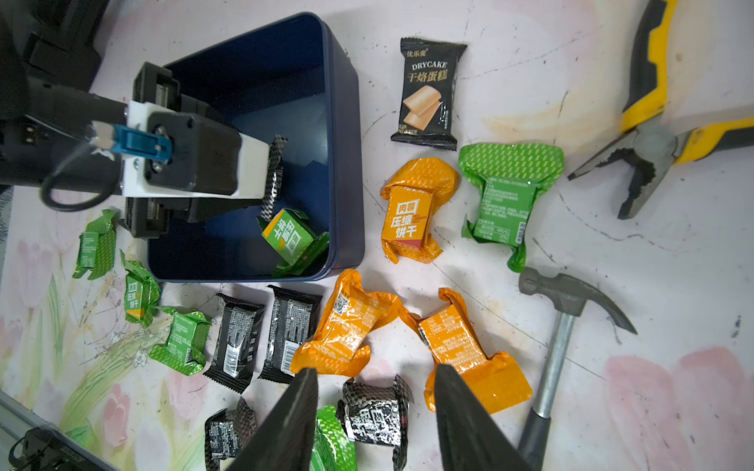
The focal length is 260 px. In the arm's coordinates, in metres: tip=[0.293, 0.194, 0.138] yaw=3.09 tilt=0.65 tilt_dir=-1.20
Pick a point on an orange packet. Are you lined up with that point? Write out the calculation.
Orange packet: at (357, 311)
Where the gripper would land if it went straight down: (418, 322)
Error right in the image ~ -0.044 m
Error up in the image ~ 0.007 m
Image right, in the arm's axes = (cos(yaw), sin(yaw)) = (cos(3.09), sin(3.09)) = (-0.999, 0.052)
Image up, in the arm's axes = (-sin(yaw), cos(yaw)) = (-0.052, -0.999)
Move = error right * image right + error up * image up = -0.044 * (-0.999, 0.052) + 0.007 * (-0.052, -0.999) = (0.044, -0.009) m
Target = tip + move = (0.293, 0.194) + (0.044, -0.009) = (0.337, 0.185) m
Distance to move = sqrt(0.044**2 + (-0.009)**2) = 0.045 m
Lined up (within 0.02 m)? 0.045 >= 0.02, so no
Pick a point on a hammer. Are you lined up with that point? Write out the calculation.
Hammer: at (569, 291)
Where the gripper would land if it went straight down: (418, 322)
Error right in the image ~ 0.098 m
Error up in the image ~ 0.024 m
Image right, in the arm's axes = (cos(yaw), sin(yaw)) = (cos(3.09), sin(3.09)) = (-0.999, 0.052)
Image up, in the arm's axes = (-sin(yaw), cos(yaw)) = (-0.052, -0.999)
Move = error right * image right + error up * image up = 0.098 * (-0.999, 0.052) + 0.024 * (-0.052, -0.999) = (-0.099, -0.019) m
Target = tip + move = (0.293, 0.194) + (-0.099, -0.019) = (0.194, 0.175) m
Distance to move = sqrt((-0.099)**2 + (-0.019)**2) = 0.101 m
Lined up (within 0.02 m)? 0.101 >= 0.02, so no
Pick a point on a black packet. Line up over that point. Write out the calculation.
Black packet: at (425, 118)
Where the gripper would land if it went straight down: (418, 322)
Error right in the image ~ 0.009 m
Error up in the image ~ 0.146 m
Image right, in the arm's axes = (cos(yaw), sin(yaw)) = (cos(3.09), sin(3.09)) = (-0.999, 0.052)
Image up, in the arm's axes = (-sin(yaw), cos(yaw)) = (-0.052, -0.999)
Move = error right * image right + error up * image up = 0.009 * (-0.999, 0.052) + 0.146 * (-0.052, -0.999) = (-0.017, -0.145) m
Target = tip + move = (0.293, 0.194) + (-0.017, -0.145) = (0.276, 0.049) m
Distance to move = sqrt((-0.017)**2 + (-0.145)**2) = 0.146 m
Lined up before moving (within 0.02 m)? 0.146 >= 0.02, so no
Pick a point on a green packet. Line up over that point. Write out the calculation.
Green packet: at (182, 352)
Where the gripper would land if it went straight down: (418, 322)
Error right in the image ~ -0.241 m
Error up in the image ~ -0.043 m
Image right, in the arm's axes = (cos(yaw), sin(yaw)) = (cos(3.09), sin(3.09)) = (-0.999, 0.052)
Image up, in the arm's axes = (-sin(yaw), cos(yaw)) = (-0.052, -0.999)
Move = error right * image right + error up * image up = -0.241 * (-0.999, 0.052) + (-0.043) * (-0.052, -0.999) = (0.243, 0.030) m
Target = tip + move = (0.293, 0.194) + (0.243, 0.030) = (0.536, 0.224) m
Distance to move = sqrt(0.243**2 + 0.030**2) = 0.245 m
Lined up before moving (within 0.02 m)? 0.245 >= 0.02, so no
